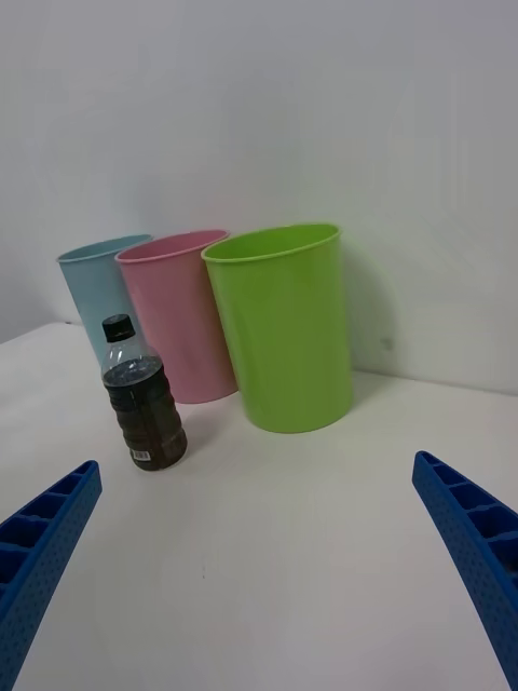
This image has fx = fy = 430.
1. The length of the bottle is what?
about 18.5 centimetres
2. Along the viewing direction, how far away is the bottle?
about 45.6 centimetres
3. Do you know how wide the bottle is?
about 6.5 centimetres
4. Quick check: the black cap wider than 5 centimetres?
nope
